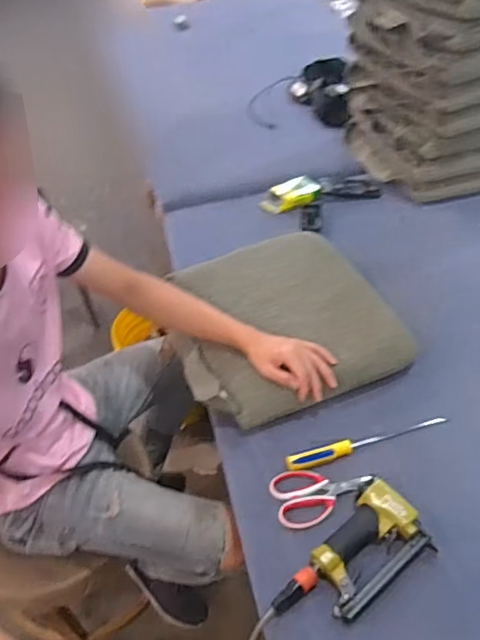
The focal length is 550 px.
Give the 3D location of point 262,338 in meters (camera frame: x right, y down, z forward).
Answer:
(0.042, 0.038, 1.017)

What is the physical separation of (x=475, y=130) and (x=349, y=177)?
0.345 m

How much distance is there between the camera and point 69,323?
7.969ft

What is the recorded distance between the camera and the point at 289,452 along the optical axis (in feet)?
3.142

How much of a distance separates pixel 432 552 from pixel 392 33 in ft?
4.060

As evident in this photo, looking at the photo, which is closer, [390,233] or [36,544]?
[36,544]

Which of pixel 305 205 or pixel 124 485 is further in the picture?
pixel 305 205

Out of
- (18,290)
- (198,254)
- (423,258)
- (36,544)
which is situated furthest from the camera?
(198,254)

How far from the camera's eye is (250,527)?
0.868m

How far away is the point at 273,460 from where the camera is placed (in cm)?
94.1

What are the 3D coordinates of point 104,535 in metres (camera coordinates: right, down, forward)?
(-0.246, 0.392, 0.963)

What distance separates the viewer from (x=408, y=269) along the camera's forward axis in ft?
4.304

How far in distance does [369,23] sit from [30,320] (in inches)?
45.71

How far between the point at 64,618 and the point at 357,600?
863mm

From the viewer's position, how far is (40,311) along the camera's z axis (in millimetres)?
990

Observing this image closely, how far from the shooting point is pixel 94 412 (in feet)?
3.811

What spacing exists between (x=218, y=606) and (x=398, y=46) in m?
1.532

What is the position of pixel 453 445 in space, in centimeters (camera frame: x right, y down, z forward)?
(37.6, 22.3, 95.7)

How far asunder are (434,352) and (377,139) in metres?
0.822

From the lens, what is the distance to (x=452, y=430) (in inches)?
38.46

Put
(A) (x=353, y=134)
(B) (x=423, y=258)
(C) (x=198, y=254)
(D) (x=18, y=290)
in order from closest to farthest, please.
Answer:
(D) (x=18, y=290), (B) (x=423, y=258), (C) (x=198, y=254), (A) (x=353, y=134)

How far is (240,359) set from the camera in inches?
41.62
